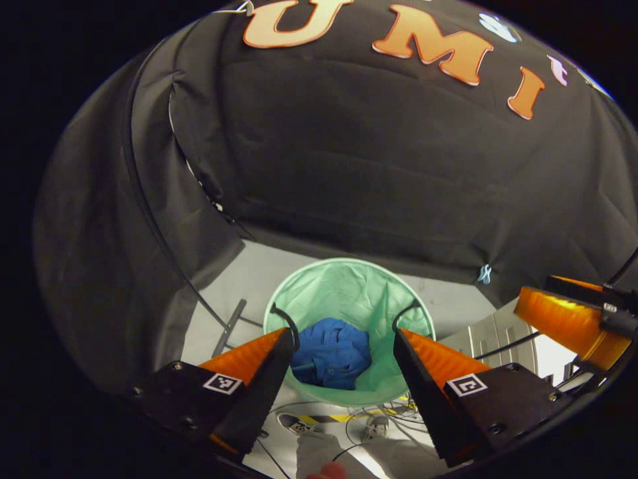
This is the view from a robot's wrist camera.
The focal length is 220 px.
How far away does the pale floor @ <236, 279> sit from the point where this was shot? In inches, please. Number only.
37.5

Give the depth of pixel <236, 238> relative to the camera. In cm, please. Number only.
103.7

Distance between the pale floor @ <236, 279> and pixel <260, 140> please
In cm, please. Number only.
69.9

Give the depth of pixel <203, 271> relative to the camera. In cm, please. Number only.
90.6

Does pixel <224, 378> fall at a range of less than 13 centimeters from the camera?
Yes

